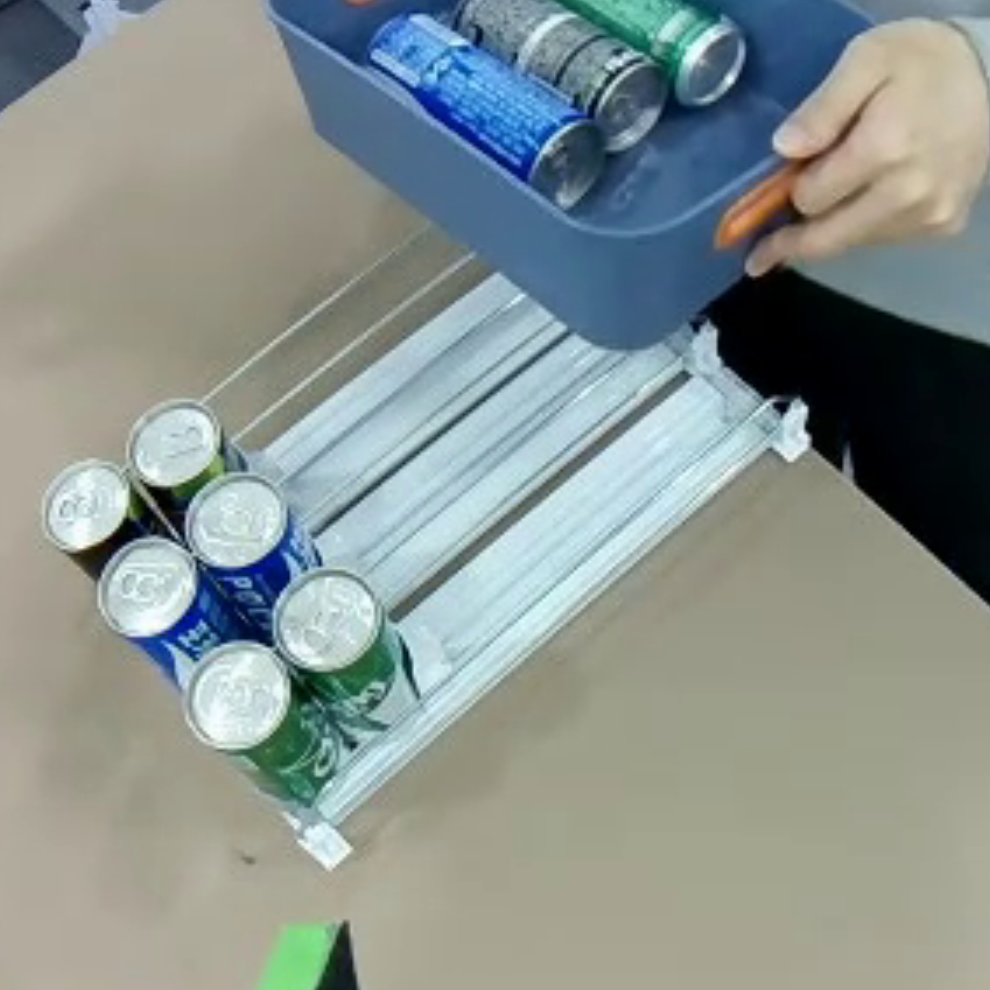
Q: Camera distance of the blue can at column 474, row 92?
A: About 55.4 centimeters.
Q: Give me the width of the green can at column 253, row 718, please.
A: About 4.4 centimeters.
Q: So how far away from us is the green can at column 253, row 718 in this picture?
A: About 55.2 centimeters.
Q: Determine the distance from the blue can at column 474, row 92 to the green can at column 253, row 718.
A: About 30.9 centimeters.
